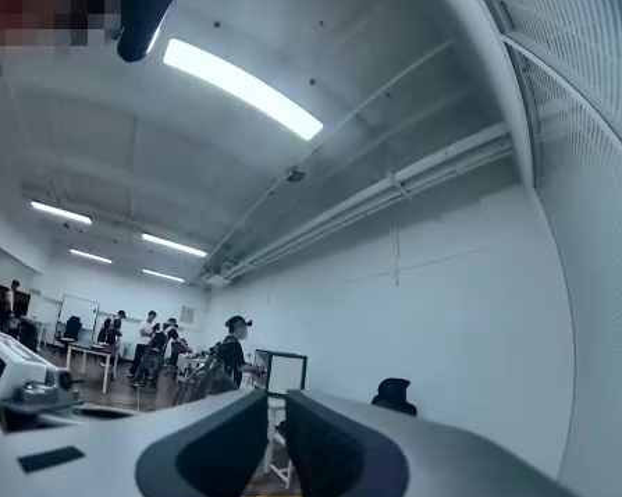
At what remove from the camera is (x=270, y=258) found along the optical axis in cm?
354.2

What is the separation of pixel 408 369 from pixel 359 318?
767 mm

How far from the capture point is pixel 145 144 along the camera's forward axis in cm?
246.0

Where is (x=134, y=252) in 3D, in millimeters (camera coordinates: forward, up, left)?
(4835, 71, 5096)

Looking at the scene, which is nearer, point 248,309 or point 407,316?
point 407,316

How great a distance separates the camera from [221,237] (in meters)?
4.667

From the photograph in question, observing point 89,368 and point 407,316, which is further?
point 89,368

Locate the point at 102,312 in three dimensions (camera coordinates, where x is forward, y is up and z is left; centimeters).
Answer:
(398.9, -160.0, 589.6)

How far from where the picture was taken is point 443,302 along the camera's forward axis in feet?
5.536

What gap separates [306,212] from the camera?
3.513m

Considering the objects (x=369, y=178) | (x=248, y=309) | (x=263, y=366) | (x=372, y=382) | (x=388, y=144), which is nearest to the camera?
(x=372, y=382)

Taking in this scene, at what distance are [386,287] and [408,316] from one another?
0.404 meters

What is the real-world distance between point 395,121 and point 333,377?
2.937 m

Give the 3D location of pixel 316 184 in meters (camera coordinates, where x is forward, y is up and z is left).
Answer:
(2.833, 0.858, -0.084)

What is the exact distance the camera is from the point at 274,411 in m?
1.600

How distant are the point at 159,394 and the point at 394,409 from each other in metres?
4.152

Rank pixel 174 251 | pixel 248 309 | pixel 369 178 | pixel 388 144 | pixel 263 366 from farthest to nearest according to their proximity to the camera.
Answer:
pixel 174 251, pixel 248 309, pixel 369 178, pixel 388 144, pixel 263 366

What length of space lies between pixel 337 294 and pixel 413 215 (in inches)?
51.03

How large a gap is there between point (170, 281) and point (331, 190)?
5195 mm

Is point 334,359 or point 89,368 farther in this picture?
point 89,368

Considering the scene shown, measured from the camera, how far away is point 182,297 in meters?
5.309

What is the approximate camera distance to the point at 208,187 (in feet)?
10.991

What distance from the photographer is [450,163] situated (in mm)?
1604
